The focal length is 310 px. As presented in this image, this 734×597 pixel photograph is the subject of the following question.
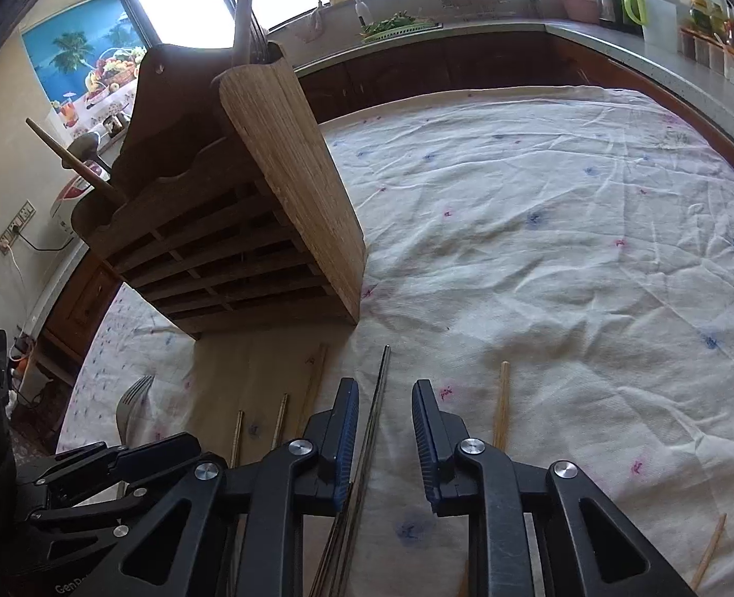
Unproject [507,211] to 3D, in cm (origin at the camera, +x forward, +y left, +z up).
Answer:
(18.4, -9.0, 5.7)

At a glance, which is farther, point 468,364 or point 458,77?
point 458,77

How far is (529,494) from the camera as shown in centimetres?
6.1

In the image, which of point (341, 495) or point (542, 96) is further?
point (542, 96)

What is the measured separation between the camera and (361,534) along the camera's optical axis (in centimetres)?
10.3

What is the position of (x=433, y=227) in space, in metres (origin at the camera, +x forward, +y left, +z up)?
(0.197, -0.043, 0.046)

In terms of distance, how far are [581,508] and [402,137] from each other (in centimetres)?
33.2

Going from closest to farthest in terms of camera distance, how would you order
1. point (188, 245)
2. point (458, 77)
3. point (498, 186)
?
point (188, 245) → point (498, 186) → point (458, 77)

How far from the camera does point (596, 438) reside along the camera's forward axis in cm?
9.2

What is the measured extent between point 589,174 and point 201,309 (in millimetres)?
294

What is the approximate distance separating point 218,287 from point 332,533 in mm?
138

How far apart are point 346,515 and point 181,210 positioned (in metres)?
0.148

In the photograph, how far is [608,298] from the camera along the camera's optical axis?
0.124 m

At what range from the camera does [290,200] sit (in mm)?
118

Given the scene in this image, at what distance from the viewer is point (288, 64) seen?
4.58 inches

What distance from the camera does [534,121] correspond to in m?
0.247

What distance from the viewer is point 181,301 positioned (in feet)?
0.578

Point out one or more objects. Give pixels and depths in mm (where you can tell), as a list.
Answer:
- loose wooden chopstick [707, 559]
- white flowered tablecloth [554, 243]: 156 mm
